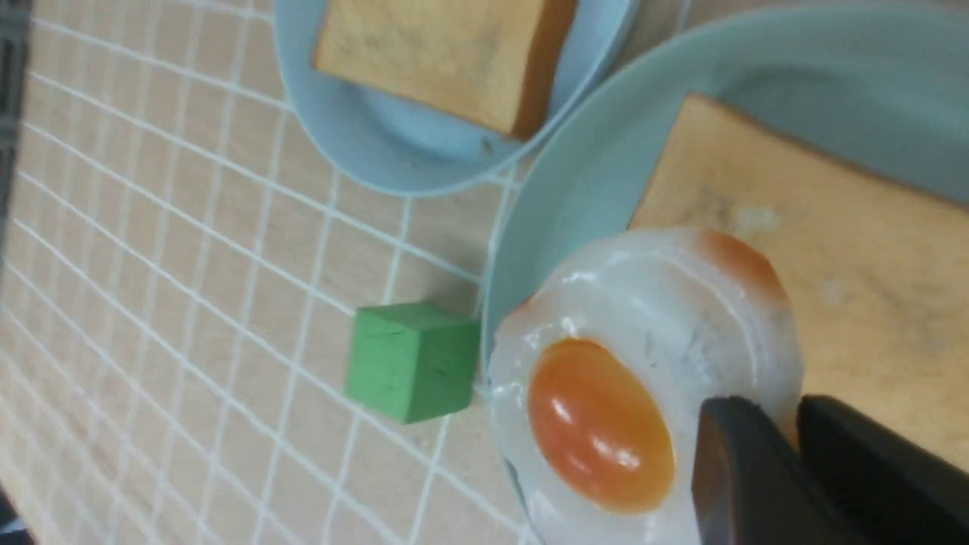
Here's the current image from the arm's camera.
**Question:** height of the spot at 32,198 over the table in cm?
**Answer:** It's 0.0 cm up.

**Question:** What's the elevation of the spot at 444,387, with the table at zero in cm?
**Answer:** It's 1.6 cm up.

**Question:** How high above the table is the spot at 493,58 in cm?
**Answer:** It's 1.7 cm up.

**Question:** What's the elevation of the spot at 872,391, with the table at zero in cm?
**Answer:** Its height is 2.0 cm.

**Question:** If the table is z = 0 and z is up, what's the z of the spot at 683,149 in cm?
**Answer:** Its height is 1.8 cm.

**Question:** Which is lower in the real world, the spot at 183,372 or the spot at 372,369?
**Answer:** It's the spot at 183,372.

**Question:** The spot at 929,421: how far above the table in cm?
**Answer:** It's 2.0 cm up.

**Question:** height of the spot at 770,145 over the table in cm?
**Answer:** It's 1.7 cm up.

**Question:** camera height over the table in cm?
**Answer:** The camera is at 20.5 cm.

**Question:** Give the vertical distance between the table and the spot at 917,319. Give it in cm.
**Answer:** Its height is 2.0 cm.

